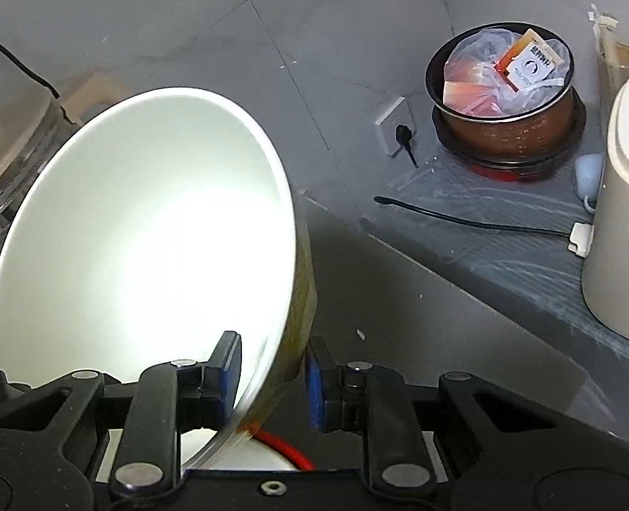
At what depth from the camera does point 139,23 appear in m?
0.415

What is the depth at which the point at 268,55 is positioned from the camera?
0.545m

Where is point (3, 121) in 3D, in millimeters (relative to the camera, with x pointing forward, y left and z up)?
(281, 241, 104)

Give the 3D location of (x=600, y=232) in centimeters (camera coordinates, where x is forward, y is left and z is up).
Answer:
(38.3, -28.4, 2.0)

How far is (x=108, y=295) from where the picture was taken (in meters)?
0.176

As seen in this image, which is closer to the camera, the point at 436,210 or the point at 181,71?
the point at 181,71

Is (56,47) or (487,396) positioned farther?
(56,47)

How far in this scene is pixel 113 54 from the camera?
0.413 meters

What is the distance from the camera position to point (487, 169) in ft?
1.972

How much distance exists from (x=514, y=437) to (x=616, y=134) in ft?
1.190

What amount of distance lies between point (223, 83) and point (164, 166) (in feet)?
1.315

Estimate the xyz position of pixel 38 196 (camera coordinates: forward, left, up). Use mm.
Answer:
(155, 109, 23)

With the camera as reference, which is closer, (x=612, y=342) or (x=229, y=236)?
(x=229, y=236)

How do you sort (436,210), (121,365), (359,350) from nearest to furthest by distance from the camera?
1. (121,365)
2. (359,350)
3. (436,210)

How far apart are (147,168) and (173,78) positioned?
36.3 centimetres

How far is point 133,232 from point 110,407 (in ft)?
0.361

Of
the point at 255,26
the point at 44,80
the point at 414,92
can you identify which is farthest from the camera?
the point at 414,92

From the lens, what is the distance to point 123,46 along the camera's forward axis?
416 mm

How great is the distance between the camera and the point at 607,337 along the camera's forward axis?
1.431 feet

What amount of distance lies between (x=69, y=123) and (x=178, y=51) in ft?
0.699

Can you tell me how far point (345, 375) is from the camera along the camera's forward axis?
0.326ft

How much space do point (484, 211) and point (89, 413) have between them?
0.592 metres

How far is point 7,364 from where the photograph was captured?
0.139 m
